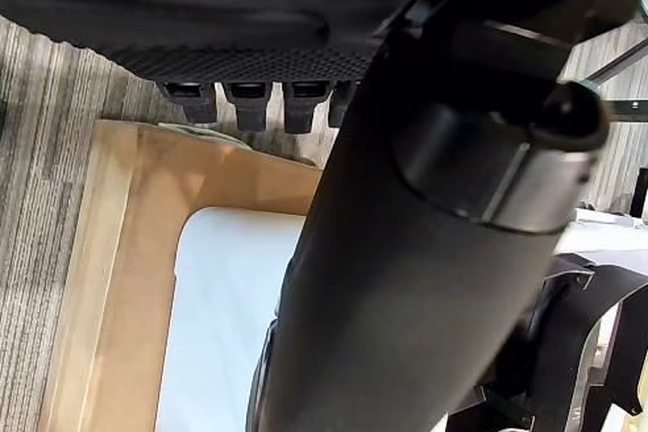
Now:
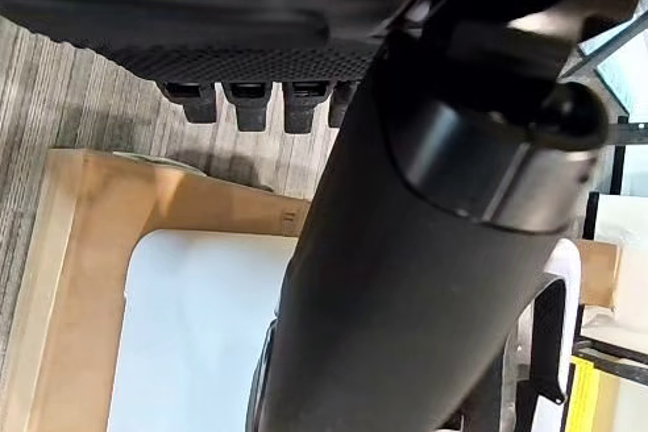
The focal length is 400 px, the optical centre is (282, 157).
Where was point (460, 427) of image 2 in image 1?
[529, 426]
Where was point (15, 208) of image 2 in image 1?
[64, 179]
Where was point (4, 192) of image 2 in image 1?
[54, 163]
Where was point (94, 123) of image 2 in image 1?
[139, 92]
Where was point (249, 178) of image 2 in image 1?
[291, 152]
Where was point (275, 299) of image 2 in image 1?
hidden
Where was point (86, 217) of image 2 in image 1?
[140, 193]
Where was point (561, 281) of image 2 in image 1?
[646, 276]
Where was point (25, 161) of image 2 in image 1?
[73, 131]
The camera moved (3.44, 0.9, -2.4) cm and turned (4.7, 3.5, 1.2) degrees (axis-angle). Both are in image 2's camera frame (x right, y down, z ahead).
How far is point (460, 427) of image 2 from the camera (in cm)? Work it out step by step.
Same point in image 1: (529, 426)
Lens distortion: small
With the camera's turn undone = (529, 426) rotated by (-4.7, -3.5, -1.2) degrees = (516, 460)
Parallax in x = 516 - 460 = 56 px
Pixels from centre = 516 - 282 = 234 px
Depth = (focal length * move right - pixels from centre * move ahead) / parallax = (400 * 3.44 - 234 * (-2.4)) / 56 = (1376 - (-561.6)) / 56 = 1937.6 / 56 = 34.6 cm
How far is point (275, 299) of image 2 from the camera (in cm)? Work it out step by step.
Same point in image 1: hidden, so can't triangulate
Depth ~ 24.2 cm
